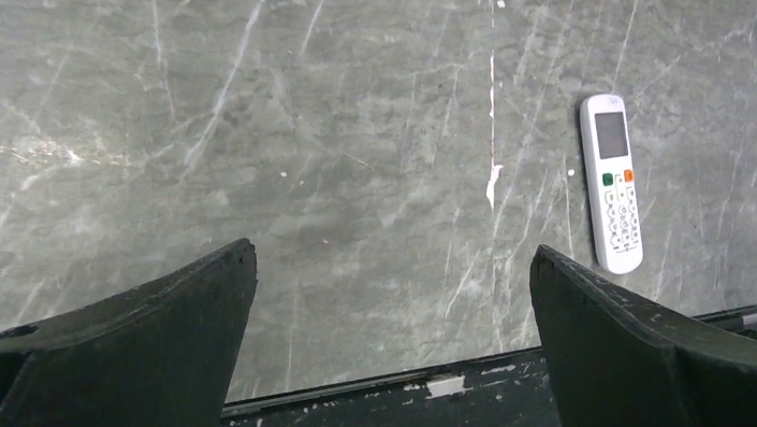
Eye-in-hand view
**left shift needed to align gripper with the remote at <602, 112>?**
no

**How far in front of the end effector tip, along its axis, is the remote at <602, 112>?**
0.202 metres

